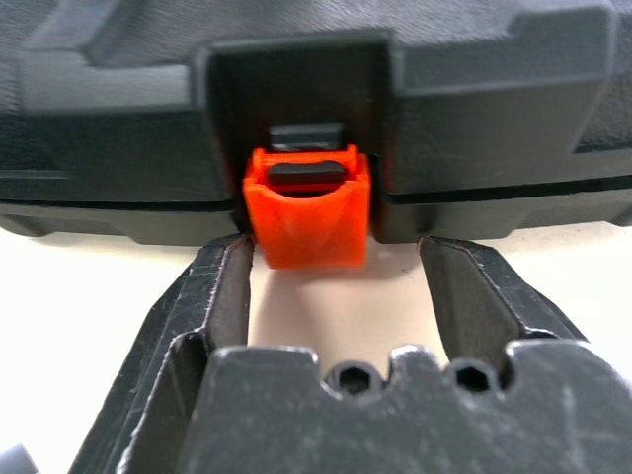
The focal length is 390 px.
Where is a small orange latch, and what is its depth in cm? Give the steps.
Location: (306, 197)
Edge pixels: (248, 209), (368, 205)
Size in pixels = sqrt((368 - 248)^2 + (209 - 205)^2) = 120 px
True size ≈ 2.6 cm
Depth = focal length * true size / size in pixels = 390 * 2.6 / 120 = 8.4 cm
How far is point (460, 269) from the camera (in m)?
0.09
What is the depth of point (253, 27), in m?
0.07
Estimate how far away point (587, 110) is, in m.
0.07
